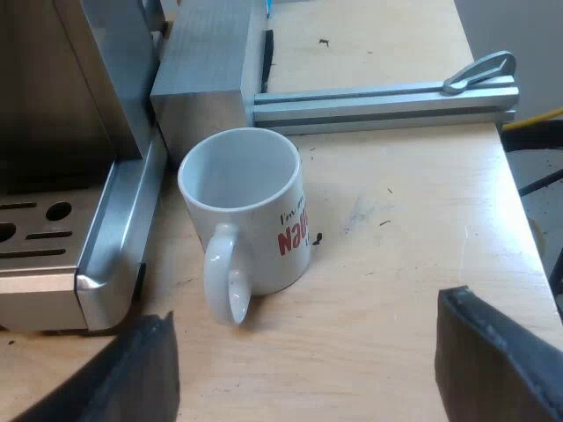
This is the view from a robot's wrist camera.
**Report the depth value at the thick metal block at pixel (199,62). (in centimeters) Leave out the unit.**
47

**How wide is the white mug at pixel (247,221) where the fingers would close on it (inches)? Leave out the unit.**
3

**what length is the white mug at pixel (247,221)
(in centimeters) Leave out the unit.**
12

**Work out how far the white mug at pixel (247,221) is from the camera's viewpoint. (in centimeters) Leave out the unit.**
33

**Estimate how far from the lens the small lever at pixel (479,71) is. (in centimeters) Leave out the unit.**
48

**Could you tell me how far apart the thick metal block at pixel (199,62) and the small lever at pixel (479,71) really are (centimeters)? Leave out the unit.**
25

